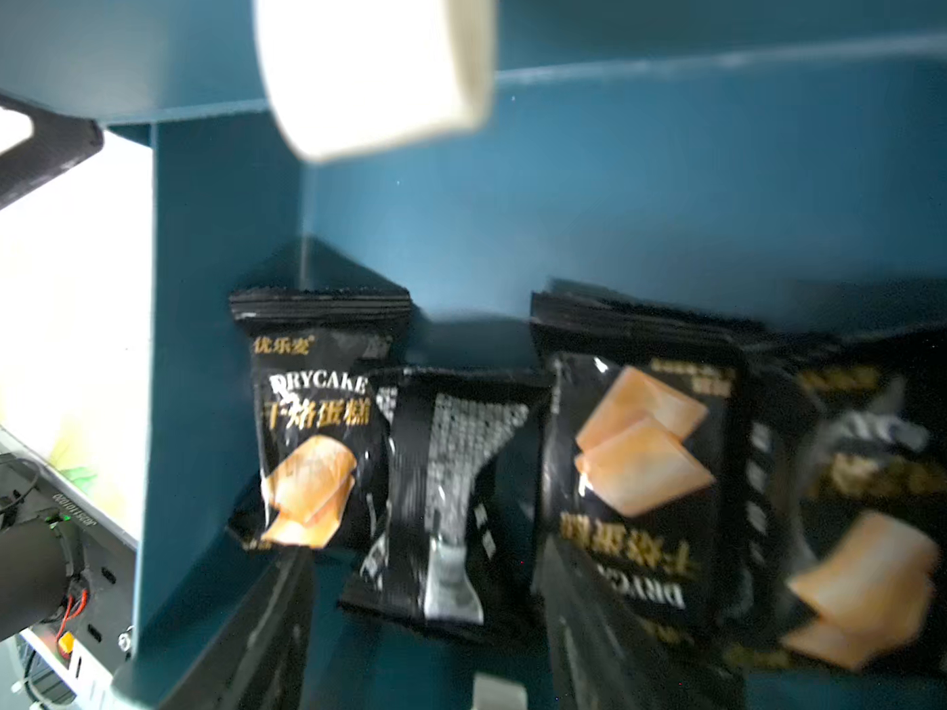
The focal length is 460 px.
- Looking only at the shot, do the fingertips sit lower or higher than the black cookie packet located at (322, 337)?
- Lower.
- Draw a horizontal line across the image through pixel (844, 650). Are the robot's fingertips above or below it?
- Above.
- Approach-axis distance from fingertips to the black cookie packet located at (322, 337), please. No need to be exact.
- ~2 inches.
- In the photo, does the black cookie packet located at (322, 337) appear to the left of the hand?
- Yep.
